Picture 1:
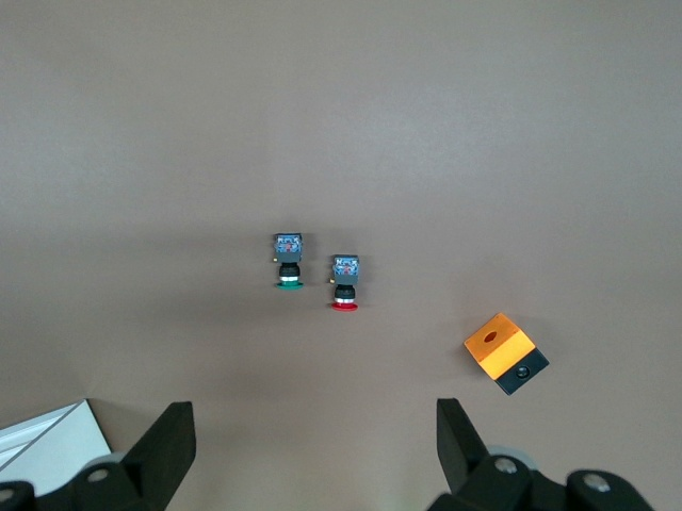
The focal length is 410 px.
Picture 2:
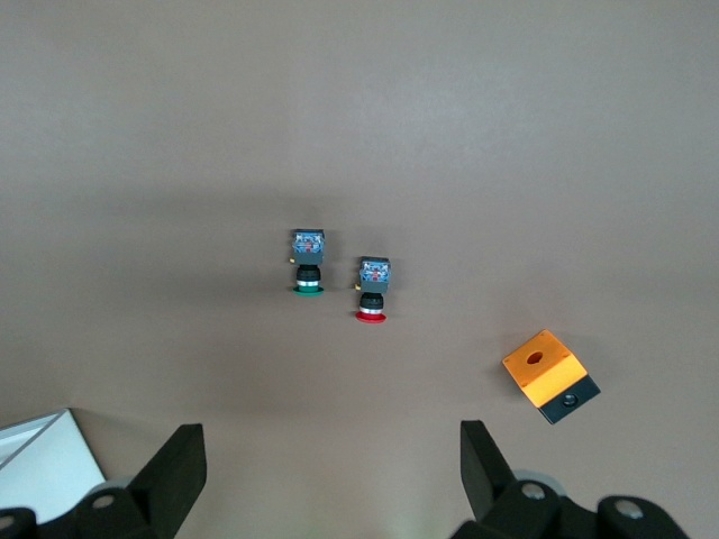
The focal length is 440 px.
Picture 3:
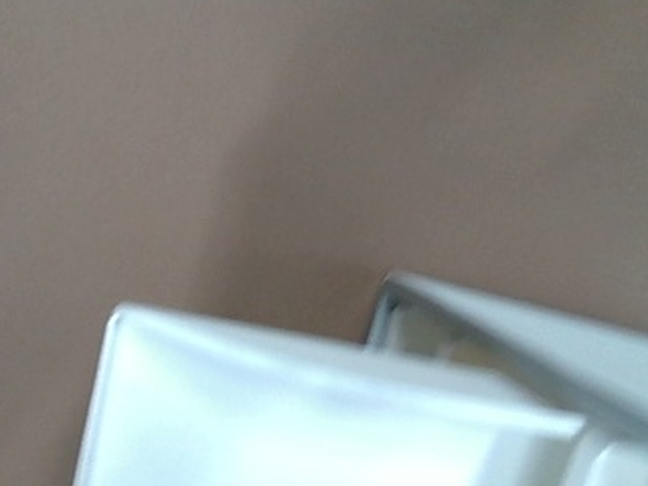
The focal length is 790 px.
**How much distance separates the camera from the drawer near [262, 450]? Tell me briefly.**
Roughly 30.5 centimetres from the viewpoint.

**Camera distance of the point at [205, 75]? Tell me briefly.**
Somewhere near 41.8 centimetres.

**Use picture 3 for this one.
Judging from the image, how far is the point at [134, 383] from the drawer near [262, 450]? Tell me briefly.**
Around 6.0 centimetres.

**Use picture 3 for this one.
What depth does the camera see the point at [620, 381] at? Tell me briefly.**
Maybe 29.1 centimetres.

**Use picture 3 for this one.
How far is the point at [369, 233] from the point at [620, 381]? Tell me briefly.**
I get 19.3 centimetres.

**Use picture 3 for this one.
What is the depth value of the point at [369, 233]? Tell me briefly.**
Estimated at 45.7 centimetres.

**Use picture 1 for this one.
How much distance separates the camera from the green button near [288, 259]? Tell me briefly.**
The depth is 57.2 centimetres.

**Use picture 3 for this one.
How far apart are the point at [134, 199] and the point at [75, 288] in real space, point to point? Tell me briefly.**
Looks like 5.8 centimetres.

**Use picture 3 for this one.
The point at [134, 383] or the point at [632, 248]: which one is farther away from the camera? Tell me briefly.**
The point at [632, 248], it's more distant.

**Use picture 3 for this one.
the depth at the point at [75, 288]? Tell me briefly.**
The depth is 41.8 centimetres.

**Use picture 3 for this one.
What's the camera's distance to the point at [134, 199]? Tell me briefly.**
The point at [134, 199] sits about 41.9 centimetres away.

